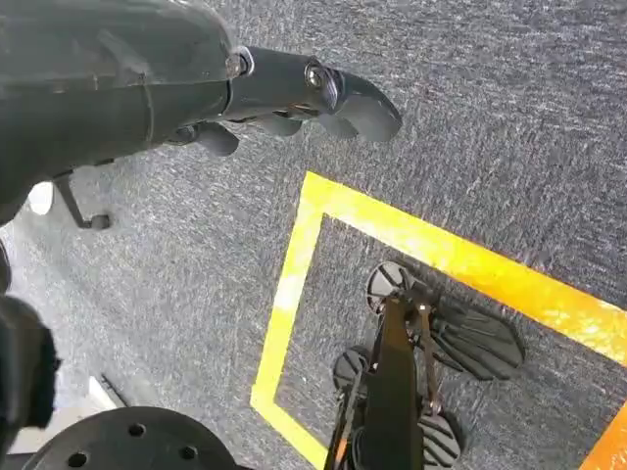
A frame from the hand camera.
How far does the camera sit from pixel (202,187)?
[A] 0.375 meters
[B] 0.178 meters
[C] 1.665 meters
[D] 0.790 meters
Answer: D
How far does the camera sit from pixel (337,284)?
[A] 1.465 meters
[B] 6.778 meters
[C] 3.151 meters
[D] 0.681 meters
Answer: D
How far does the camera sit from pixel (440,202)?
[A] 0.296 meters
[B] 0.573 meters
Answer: B
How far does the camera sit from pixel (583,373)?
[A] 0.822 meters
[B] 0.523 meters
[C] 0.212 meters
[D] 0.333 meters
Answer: B
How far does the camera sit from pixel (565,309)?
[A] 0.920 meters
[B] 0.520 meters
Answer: B
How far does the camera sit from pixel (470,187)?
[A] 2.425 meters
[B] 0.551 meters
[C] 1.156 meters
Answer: B
